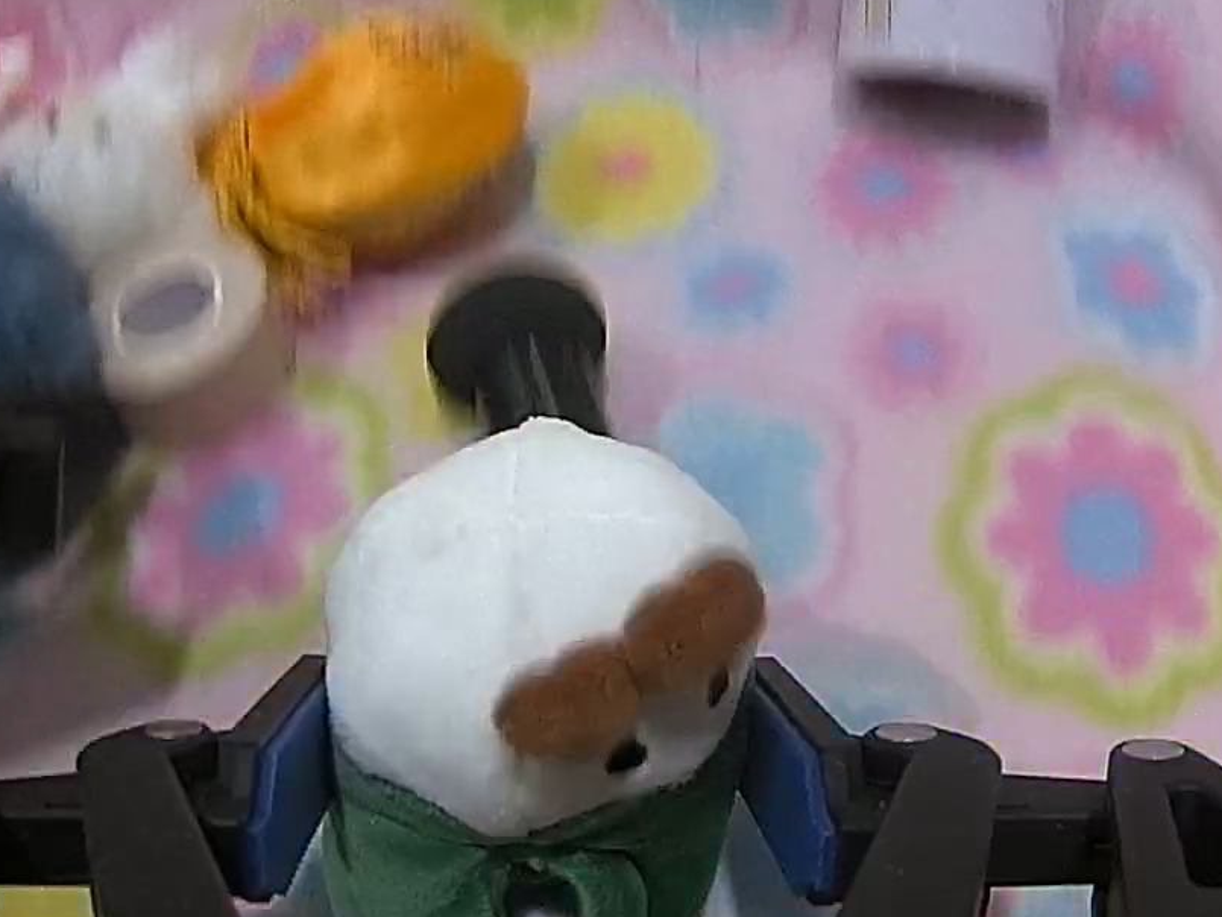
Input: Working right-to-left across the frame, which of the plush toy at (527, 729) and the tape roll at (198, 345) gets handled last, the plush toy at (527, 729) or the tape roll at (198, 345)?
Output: the tape roll
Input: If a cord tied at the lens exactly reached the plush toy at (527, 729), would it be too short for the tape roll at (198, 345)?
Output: yes
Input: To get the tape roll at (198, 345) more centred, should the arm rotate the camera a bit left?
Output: yes
